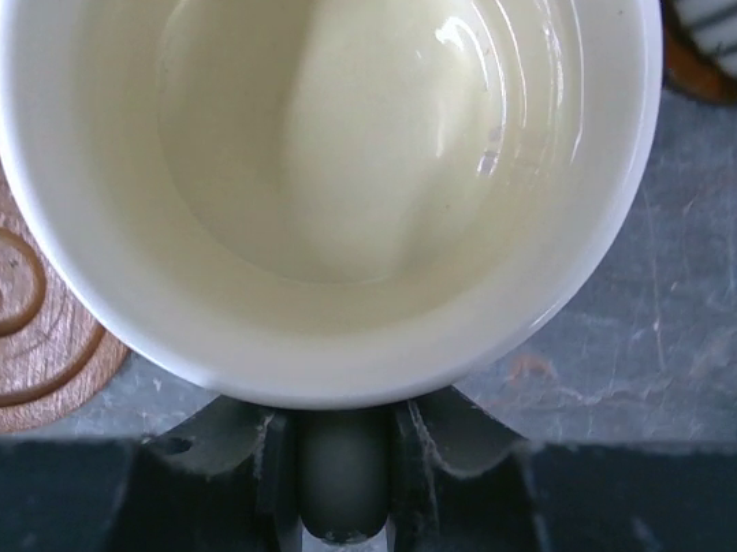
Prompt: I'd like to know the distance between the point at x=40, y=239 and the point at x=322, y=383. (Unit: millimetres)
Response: about 44 millimetres

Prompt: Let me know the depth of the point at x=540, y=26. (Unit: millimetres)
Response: about 96 millimetres

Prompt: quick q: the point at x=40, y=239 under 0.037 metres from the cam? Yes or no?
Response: no

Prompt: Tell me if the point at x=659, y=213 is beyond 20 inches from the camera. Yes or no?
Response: no

